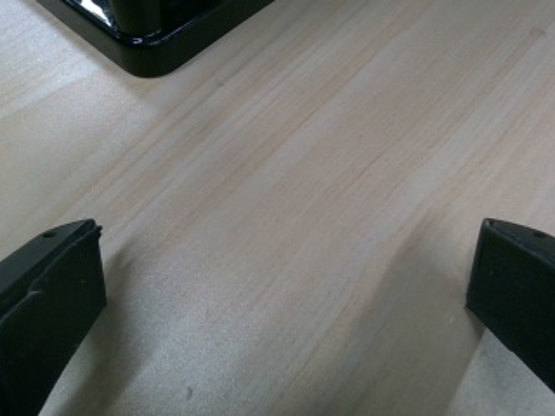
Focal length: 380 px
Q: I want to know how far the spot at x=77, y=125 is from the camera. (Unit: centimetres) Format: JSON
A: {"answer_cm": 11.7}
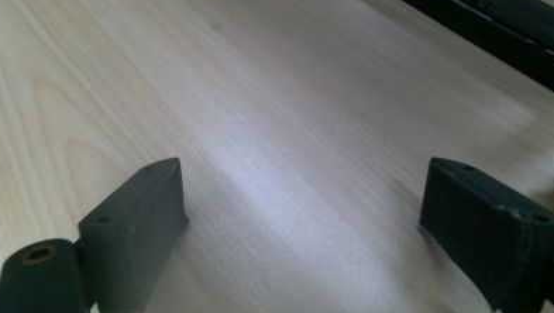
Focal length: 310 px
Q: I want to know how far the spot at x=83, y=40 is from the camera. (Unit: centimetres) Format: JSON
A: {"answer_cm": 14.6}
